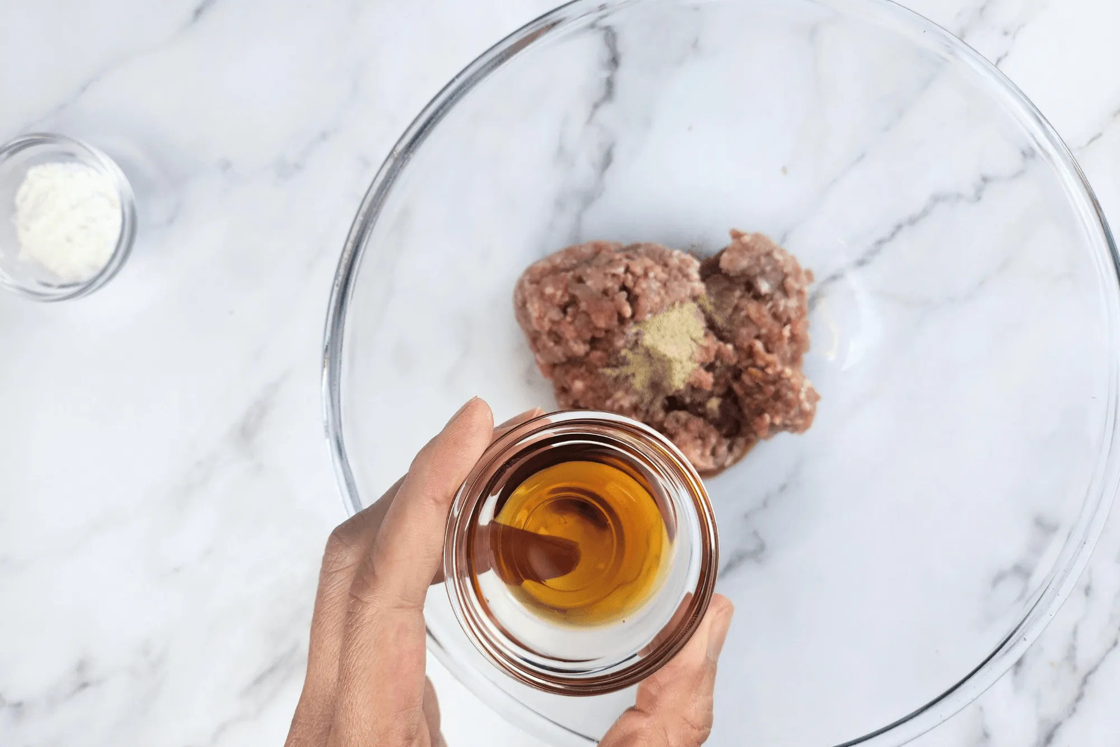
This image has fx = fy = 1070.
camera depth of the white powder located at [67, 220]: 398 mm.
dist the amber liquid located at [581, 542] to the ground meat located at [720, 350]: 76 mm.
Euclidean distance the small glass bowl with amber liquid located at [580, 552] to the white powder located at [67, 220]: 238 mm.
